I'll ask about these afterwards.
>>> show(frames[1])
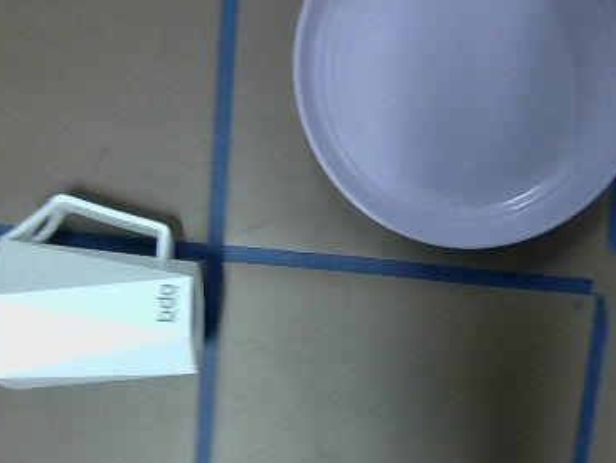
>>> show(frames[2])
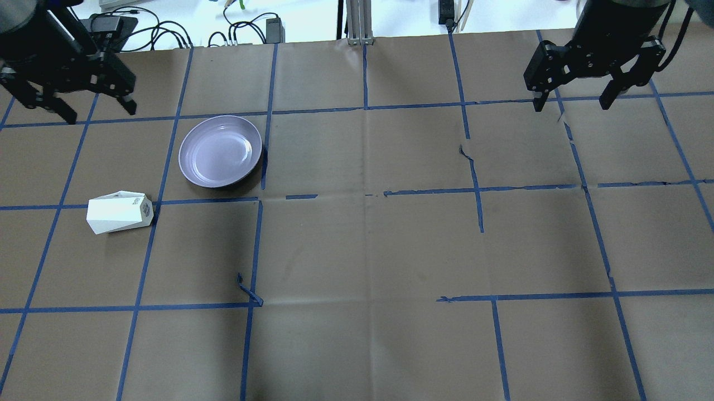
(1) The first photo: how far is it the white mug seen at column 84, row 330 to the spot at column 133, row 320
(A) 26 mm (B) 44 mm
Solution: (A) 26 mm
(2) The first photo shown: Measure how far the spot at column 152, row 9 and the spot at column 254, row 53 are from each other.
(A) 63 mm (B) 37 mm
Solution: (A) 63 mm
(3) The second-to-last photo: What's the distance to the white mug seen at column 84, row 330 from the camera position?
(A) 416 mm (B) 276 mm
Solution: (A) 416 mm
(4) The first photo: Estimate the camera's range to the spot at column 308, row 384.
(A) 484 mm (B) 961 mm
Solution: (A) 484 mm
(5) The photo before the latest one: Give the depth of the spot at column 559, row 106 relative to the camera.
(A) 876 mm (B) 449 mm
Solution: (B) 449 mm
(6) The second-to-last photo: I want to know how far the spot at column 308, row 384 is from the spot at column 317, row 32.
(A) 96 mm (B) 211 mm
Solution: (B) 211 mm
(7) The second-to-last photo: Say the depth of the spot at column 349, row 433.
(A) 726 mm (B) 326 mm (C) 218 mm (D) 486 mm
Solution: (D) 486 mm
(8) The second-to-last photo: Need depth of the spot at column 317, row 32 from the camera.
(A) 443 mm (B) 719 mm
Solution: (A) 443 mm
